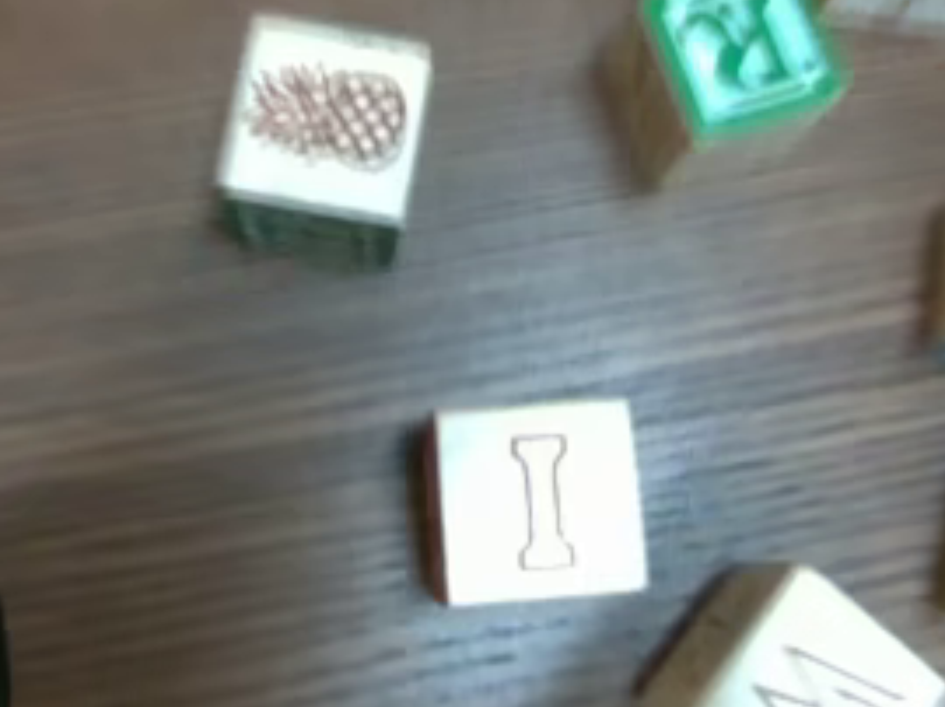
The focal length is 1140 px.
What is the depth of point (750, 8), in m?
0.201
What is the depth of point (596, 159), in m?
0.223
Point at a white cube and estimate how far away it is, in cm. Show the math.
Position in the image: (530, 467)
Edge pixels: (428, 510), (637, 494)
Apparent span = sqrt((637 - 428)**2 + (510 - 494)**2) = 210 px
True span ~ 3.2 cm
Distance = focal length * true span / apparent span = 1140 * 3.2 / 210 = 17.4 cm
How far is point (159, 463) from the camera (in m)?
0.196
